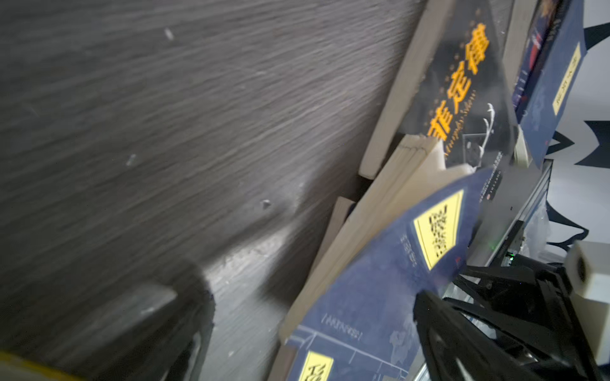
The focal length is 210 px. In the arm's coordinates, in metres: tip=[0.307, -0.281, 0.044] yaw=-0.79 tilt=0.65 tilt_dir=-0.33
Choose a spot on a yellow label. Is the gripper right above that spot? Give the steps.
Yellow label: pixel (437, 223)
Spot straight below the gripper: (279, 270)
Gap right in the image ≈ 0.090 m
Gap up in the image ≈ 0.019 m
Image right, in the arm's axes = (cos(yaw), sin(yaw)) = (cos(-0.79), sin(-0.79)) = (0.704, -0.710)
Image up, in the arm's axes = (-sin(yaw), cos(yaw)) = (0.710, 0.704)
Move = gap right × image right + gap up × image up = 0.090 × (0.704, -0.710) + 0.019 × (0.710, 0.704) = (0.077, -0.051) m
Goal = tip + move = (0.307, -0.281) + (0.077, -0.051) = (0.384, -0.332) m
Length of the move = √(0.077² + (-0.051)²) = 0.092 m
Lined up (within 0.02 m)? 0.092 ≥ 0.02, so no
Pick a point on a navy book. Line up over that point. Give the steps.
Navy book: pixel (354, 337)
Spot straight below the gripper: (279, 270)
Gap right in the image ≈ 0.044 m
Gap up in the image ≈ -0.052 m
Image right, in the arm's axes = (cos(yaw), sin(yaw)) = (cos(-0.79), sin(-0.79)) = (0.704, -0.710)
Image up, in the arm's axes = (-sin(yaw), cos(yaw)) = (0.710, 0.704)
Move = gap right × image right + gap up × image up = 0.044 × (0.704, -0.710) + (-0.052) × (0.710, 0.704) = (-0.006, -0.068) m
Goal = tip + move = (0.307, -0.281) + (-0.006, -0.068) = (0.301, -0.349) m
Length of the move = √((-0.006)² + (-0.068)²) = 0.068 m
Lined up before the move (within 0.02 m)? 0.068 ≥ 0.02, so no
